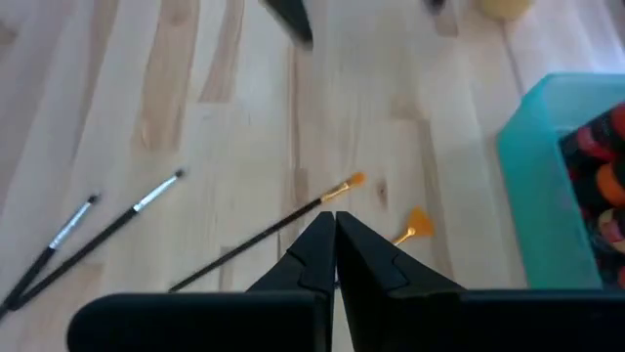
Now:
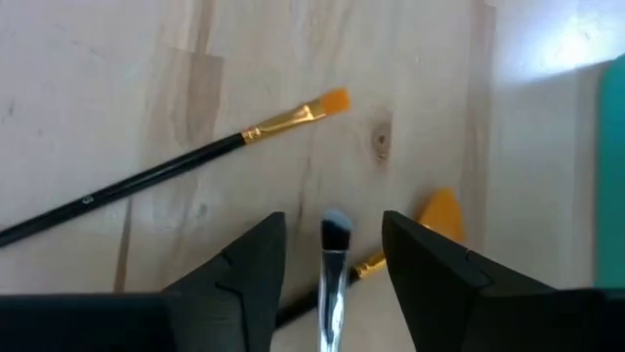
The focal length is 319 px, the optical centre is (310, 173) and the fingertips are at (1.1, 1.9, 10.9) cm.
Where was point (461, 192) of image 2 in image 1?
[427, 207]
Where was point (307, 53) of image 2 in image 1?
[341, 156]
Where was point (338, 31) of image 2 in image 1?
[353, 147]
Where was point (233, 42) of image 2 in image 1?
[310, 161]
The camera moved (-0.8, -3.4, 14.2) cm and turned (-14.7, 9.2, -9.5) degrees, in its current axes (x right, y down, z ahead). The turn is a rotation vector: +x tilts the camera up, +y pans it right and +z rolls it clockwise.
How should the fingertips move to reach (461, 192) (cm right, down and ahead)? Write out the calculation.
Same point in image 1: (427, 207)
Lens distortion: small
Corrected for the turn = (427, 207) rotated by (14.7, -9.2, 9.5) degrees = (371, 139)
Shift in x = 371 - 461 = -90 px
Pixels from centre = 371 - 310 = 61 px
Depth = (focal length × move right - pixels from centre × move ahead) / shift = (319 × (-0.8) - 61 × 14.2) / (-90) = (-255.2 - 866.2) / (-90) = -1121.4 / (-90) = 12.5 cm
Right of the camera = (x - centre x) × depth / focal length = (461 - 310) × 12.5 / 319 = 5.9 cm
Down from the camera = (y - centre y) × depth / focal length = (192 - 173) × 12.5 / 319 = 0.7 cm
From the fingertips = (right, down, depth) - fingertips = (5.9, 0.7, 12.5) - (1.1, 1.9, 10.9) = (4.8, -1.2, 1.6) cm
Would the fingertips close on that exact spot? no
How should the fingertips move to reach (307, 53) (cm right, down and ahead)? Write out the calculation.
Same point in image 1: (341, 156)
Lens distortion: small, but the parallax is too slight for a reliable depth
Depth ≈ 11.7 cm
Right of the camera = (x - centre x) × depth / focal length = (307 - 310) × 11.7 / 319 = -0.1 cm
Down from the camera = (y - centre y) × depth / focal length = (53 - 173) × 11.7 / 319 = -4.4 cm
From the fingertips = (right, down, depth) - fingertips = (-0.1, -4.4, 11.7) - (1.1, 1.9, 10.9) = (-1.2, -6.3, 0.8) cm
Would the fingertips close on that exact spot? no
